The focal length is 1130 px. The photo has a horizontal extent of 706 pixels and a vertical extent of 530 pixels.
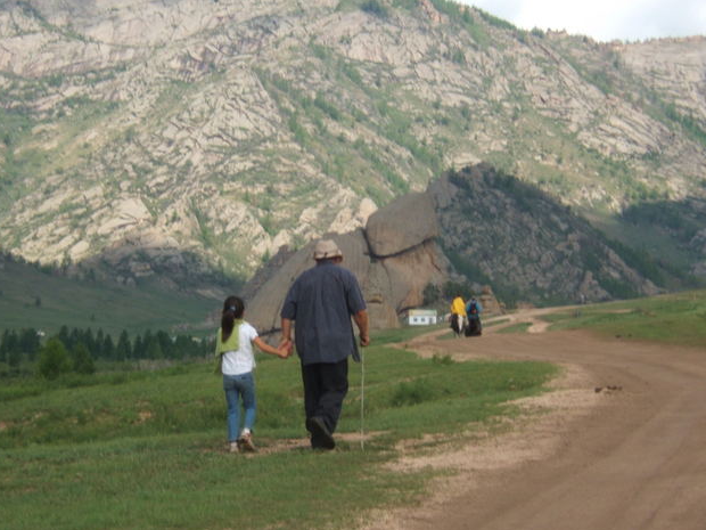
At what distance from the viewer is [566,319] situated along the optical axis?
76419mm

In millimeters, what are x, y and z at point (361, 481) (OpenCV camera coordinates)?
(117, 2982, 15623)

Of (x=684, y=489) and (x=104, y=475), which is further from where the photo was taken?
(x=104, y=475)

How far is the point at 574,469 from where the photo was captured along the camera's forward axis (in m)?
15.9

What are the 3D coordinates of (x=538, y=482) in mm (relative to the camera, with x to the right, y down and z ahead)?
(2458, 2891, 15110)

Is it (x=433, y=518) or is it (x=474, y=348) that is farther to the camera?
(x=474, y=348)

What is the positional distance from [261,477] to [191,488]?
1084mm

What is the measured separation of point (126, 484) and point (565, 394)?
12.4 m

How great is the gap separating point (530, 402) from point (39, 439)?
12969 mm

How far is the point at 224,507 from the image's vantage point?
14.0 meters

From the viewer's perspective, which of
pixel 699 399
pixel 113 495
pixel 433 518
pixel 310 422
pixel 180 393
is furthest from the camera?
pixel 180 393

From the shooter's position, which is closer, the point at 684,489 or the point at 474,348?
the point at 684,489

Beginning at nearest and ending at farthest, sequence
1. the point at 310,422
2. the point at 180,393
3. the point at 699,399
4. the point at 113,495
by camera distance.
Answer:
1. the point at 113,495
2. the point at 310,422
3. the point at 699,399
4. the point at 180,393

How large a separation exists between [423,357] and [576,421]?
24378 millimetres

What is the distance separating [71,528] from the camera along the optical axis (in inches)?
520

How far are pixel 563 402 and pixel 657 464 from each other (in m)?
8.51

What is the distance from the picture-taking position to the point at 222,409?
30838 millimetres

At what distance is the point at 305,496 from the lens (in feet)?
48.3

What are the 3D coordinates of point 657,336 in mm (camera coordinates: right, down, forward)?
(13205, 3112, 49359)

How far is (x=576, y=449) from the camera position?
57.8 ft

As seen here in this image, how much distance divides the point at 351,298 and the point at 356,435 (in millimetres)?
3603

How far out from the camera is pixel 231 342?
65.0 ft

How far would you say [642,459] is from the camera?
52.9 feet
